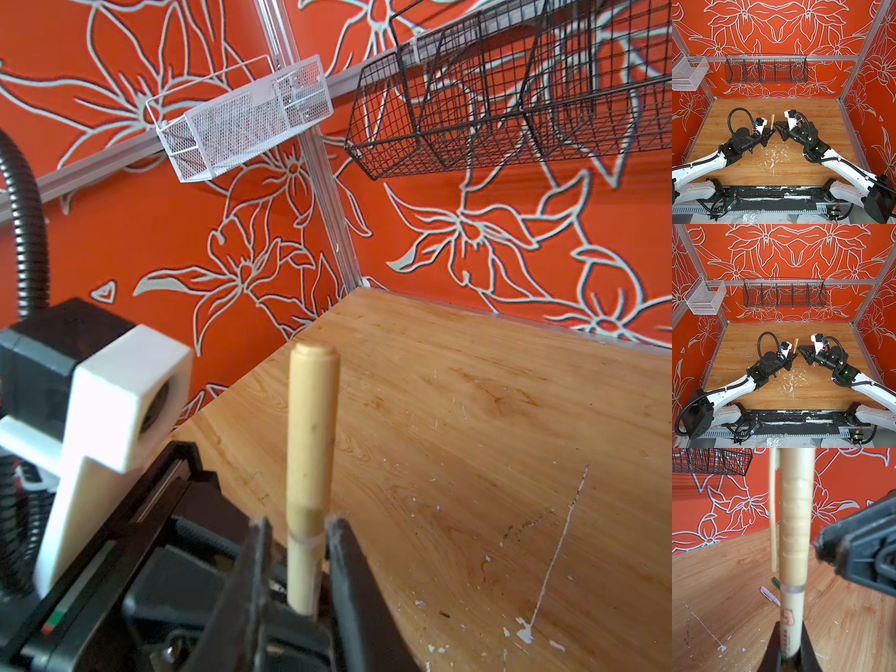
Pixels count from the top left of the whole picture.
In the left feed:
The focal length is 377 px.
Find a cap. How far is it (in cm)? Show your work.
Pixel: (313, 435)
Endpoints: (286, 477), (332, 480)
Apparent span = √((332 − 286)² + (480 − 477)²) = 46 px
Physical span ≈ 1.2 cm
Depth = focal length × physical span ÷ apparent span = 377 × 1.2 ÷ 46 = 9.8 cm
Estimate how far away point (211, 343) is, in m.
0.760
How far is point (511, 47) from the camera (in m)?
0.441
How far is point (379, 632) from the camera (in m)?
0.061
